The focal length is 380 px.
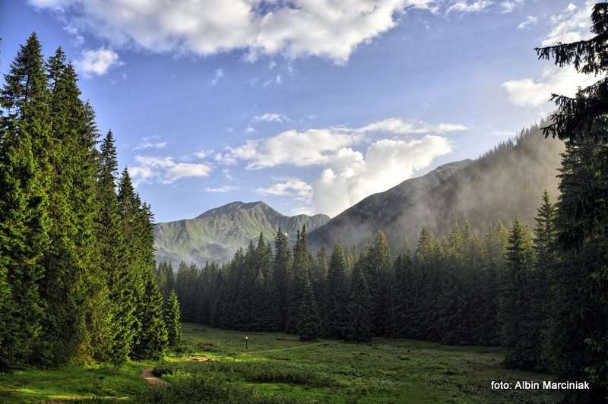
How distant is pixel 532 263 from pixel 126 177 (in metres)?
56.2

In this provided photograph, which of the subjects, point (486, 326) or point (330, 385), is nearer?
point (330, 385)

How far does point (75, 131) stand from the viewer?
1384 inches

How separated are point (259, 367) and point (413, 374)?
16.8 metres

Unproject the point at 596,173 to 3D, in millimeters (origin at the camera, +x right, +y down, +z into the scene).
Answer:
(11307, -1103, 14648)

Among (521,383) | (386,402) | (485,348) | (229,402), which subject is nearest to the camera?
(229,402)

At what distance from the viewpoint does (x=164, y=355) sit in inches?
1906

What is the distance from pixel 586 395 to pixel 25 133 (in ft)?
144

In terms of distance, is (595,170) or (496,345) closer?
(595,170)

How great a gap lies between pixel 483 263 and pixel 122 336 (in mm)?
66680

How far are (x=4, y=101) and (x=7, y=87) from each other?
136 cm

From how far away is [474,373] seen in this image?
42906 millimetres

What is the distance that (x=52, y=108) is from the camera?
33312 millimetres

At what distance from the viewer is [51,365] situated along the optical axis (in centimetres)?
2758

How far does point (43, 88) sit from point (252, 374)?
30485mm

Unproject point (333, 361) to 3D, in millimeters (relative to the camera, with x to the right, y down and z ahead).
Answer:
(4046, 22119, 52344)

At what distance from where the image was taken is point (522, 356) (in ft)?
149

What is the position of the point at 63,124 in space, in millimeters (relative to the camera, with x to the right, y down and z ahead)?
(-21325, -6906, 33562)

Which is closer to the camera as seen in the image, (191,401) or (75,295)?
(191,401)

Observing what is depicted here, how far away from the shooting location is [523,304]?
159ft

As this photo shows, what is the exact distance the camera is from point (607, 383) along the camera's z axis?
20.2 metres

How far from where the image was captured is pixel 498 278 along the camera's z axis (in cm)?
6938

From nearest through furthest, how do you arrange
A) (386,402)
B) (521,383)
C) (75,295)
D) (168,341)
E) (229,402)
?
(229,402) → (386,402) → (75,295) → (521,383) → (168,341)
